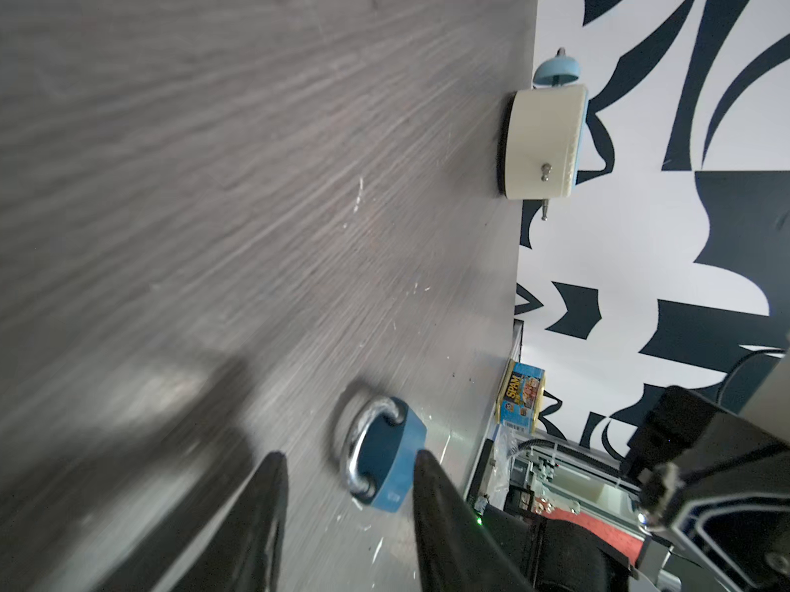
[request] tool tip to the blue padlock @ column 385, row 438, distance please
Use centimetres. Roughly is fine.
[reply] About 6 cm.
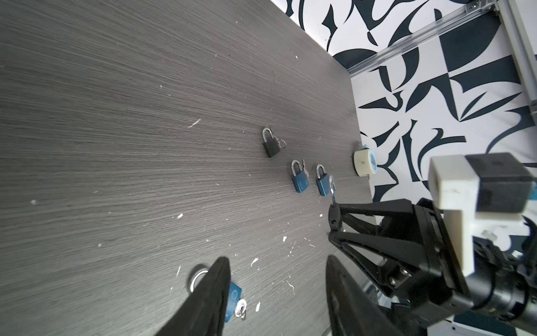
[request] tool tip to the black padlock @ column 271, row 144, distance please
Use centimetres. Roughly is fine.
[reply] About 27 cm.
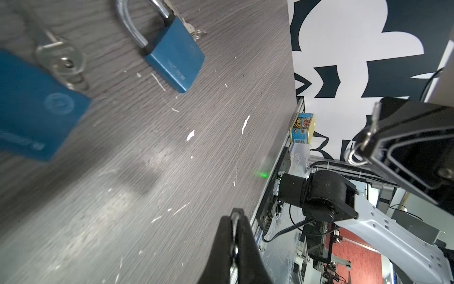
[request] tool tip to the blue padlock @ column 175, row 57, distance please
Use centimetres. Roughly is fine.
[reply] About 12 cm.
